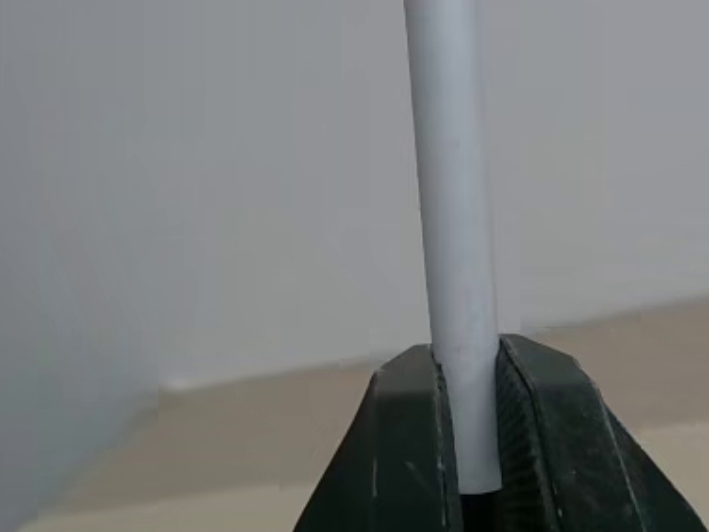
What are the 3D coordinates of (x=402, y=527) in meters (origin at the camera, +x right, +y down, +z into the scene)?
(0.004, 0.022, 0.061)

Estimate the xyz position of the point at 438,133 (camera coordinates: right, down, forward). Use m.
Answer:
(0.010, -0.016, 0.091)

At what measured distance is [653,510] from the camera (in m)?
0.06

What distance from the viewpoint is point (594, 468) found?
6.4 cm

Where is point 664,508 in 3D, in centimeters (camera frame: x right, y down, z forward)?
(2.7, 2.1, 6.2)

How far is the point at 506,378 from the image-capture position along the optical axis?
0.269ft

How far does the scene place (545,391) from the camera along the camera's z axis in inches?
2.89

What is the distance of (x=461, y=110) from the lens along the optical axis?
0.299 feet

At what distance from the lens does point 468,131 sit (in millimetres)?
91

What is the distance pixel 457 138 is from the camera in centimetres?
9.1

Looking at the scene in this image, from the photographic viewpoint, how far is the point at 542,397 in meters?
0.07

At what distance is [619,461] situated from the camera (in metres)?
0.07
